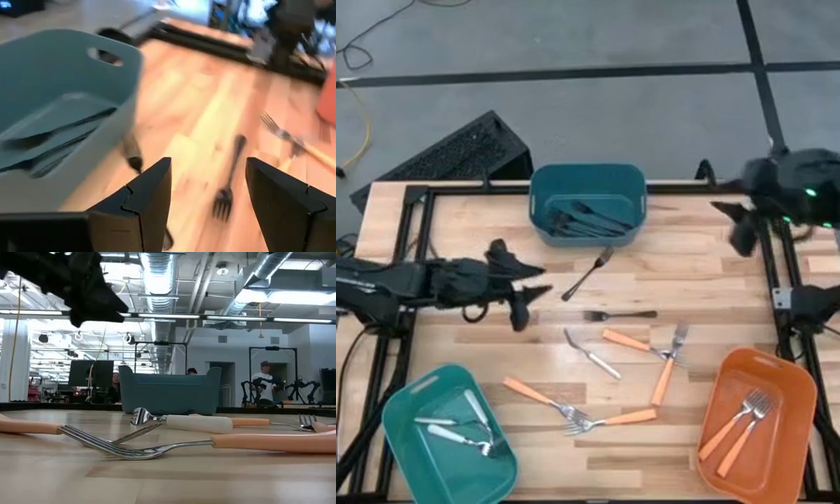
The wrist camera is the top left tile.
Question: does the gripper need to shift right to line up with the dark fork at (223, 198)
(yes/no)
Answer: Yes.

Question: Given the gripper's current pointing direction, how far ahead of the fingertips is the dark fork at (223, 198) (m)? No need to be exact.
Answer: 0.16 meters.

